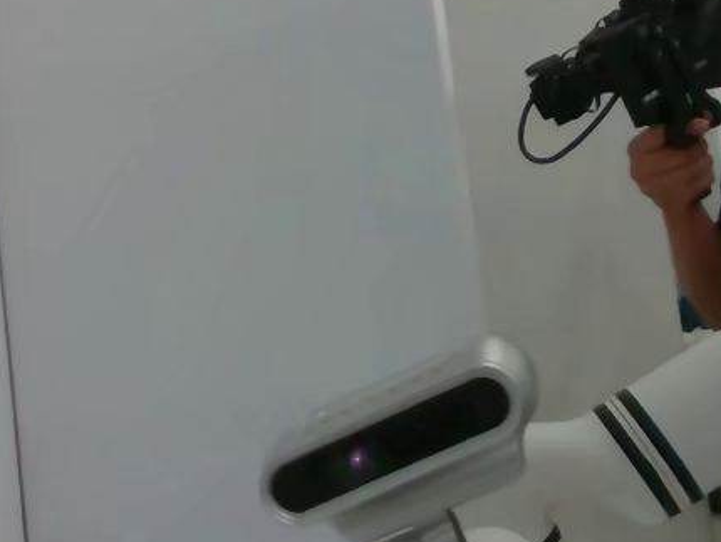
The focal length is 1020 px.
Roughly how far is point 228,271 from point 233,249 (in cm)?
1.8

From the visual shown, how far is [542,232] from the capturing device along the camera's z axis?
177.7 cm

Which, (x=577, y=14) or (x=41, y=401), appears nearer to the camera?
(x=41, y=401)

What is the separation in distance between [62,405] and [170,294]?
130 millimetres

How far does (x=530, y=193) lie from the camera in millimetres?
1789

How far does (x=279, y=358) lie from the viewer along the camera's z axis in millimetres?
817

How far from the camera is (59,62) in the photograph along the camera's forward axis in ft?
2.917

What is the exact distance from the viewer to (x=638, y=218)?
5.757 ft

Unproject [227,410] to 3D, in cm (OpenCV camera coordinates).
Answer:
(-10.8, 11.3, 82.0)

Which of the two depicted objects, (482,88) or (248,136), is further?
(482,88)

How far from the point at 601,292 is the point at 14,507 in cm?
116.2

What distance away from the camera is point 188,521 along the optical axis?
814 millimetres

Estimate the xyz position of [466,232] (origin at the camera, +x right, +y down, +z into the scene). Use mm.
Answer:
(84, -30, 810)

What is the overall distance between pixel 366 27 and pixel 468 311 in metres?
0.244

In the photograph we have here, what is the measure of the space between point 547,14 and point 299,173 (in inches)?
44.01

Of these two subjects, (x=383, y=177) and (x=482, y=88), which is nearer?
(x=383, y=177)

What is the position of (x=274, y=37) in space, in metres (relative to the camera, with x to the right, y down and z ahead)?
(-0.071, -0.191, 0.850)

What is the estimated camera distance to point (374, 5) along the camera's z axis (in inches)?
32.99

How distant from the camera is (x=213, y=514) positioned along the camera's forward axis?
81.1 cm

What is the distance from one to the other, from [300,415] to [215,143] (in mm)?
236

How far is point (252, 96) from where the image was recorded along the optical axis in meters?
0.849
